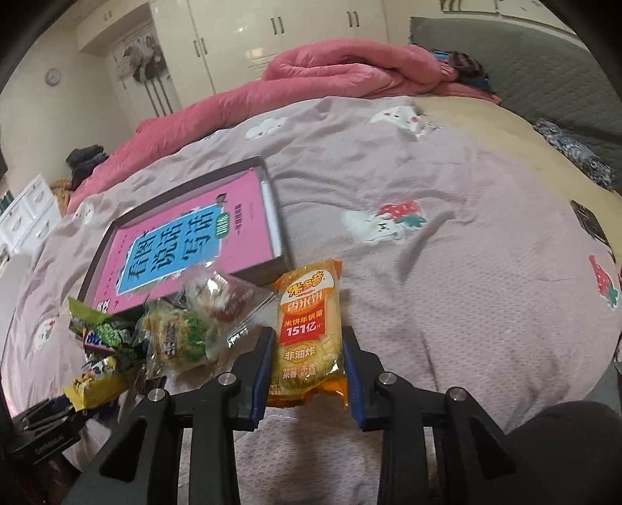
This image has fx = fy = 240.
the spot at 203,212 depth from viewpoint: 31 cm
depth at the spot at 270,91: 59 cm
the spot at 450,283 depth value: 17 cm
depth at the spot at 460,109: 55 cm
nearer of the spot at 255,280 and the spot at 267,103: the spot at 255,280
